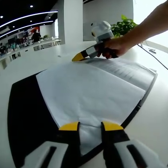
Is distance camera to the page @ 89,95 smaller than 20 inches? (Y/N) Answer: Y.
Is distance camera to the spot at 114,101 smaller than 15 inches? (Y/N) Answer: Y.
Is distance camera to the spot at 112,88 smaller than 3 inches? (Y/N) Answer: N.
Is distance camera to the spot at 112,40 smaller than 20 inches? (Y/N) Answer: Y.
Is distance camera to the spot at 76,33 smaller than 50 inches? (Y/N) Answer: N.
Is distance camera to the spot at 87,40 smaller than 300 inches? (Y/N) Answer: Y.
